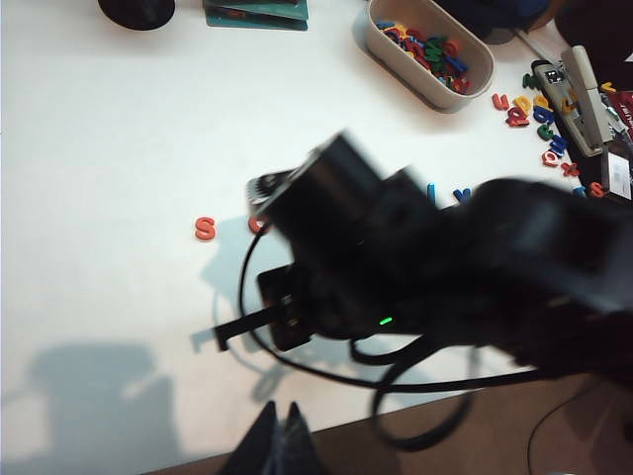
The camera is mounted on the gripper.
Question: Find the depth of the spot at (306, 183).
Answer: About 203 mm.

Question: Estimate how far the spot at (359, 89) lies from the spot at (331, 208) in the physical scene.
Answer: About 427 mm.

Question: How far from the camera would you say the spot at (331, 208) is?
Answer: About 202 mm.

Question: For this image, determine the depth of the spot at (141, 230).
Answer: About 444 mm.

Question: The spot at (359, 89) is it farther from camera than the spot at (258, 185)? Return a boolean.
Answer: True

Question: What's the distance to the spot at (439, 360) from the camera position?
Answer: About 487 mm.

Question: Need depth of the spot at (45, 159) from the camera.
Answer: About 439 mm.

Question: What distance is there between the spot at (258, 185) and the spot at (306, 183)?
Answer: About 125 mm.

